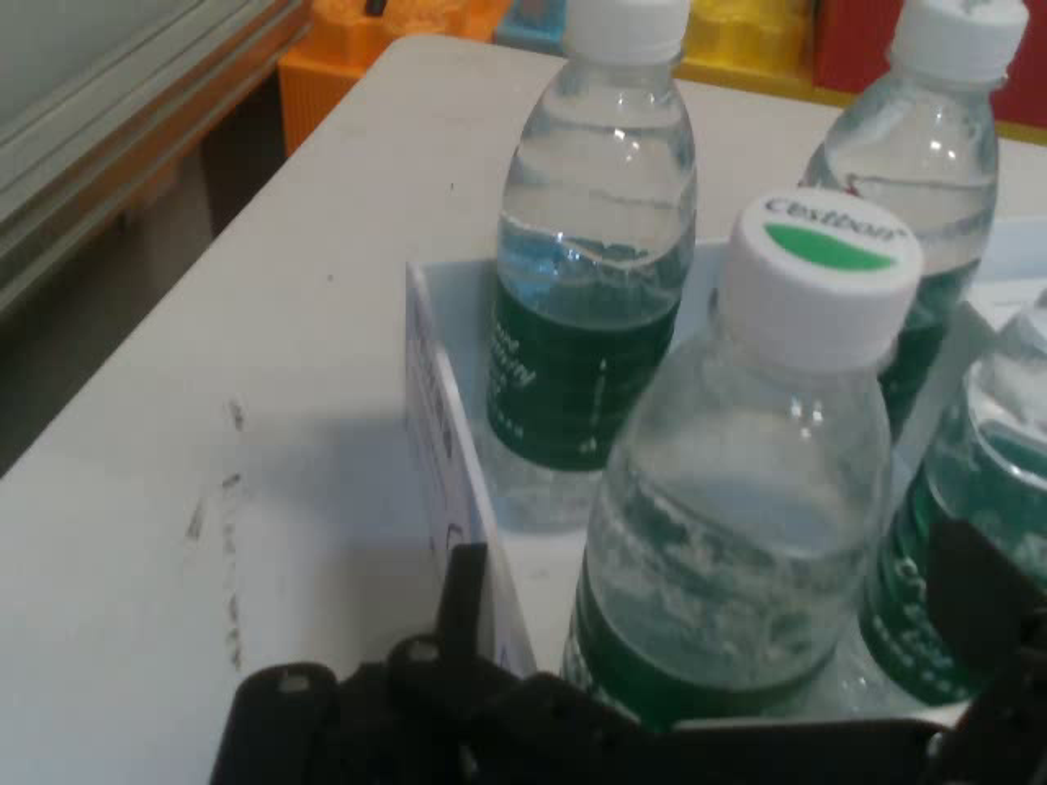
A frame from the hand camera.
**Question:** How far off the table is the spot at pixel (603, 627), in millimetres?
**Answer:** Measured up from the table, the spot at pixel (603, 627) is at 94mm.

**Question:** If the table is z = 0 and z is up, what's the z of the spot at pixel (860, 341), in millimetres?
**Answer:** The spot at pixel (860, 341) is 177mm above the table.

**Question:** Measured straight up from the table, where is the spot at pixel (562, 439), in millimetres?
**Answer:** Measured up from the table, the spot at pixel (562, 439) is at 50mm.

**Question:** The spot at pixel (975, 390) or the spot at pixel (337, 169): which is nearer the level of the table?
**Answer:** Of the spot at pixel (975, 390) and the spot at pixel (337, 169), the spot at pixel (337, 169) is lower.

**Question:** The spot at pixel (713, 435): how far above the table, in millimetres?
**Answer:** The spot at pixel (713, 435) is 151mm above the table.

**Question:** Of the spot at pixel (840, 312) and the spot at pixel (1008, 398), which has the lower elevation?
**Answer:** The one that's lower is the spot at pixel (1008, 398).

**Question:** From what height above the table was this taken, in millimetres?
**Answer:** The camera is 272mm above the table.

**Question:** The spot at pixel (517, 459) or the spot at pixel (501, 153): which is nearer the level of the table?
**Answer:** The one that's lower is the spot at pixel (501, 153).

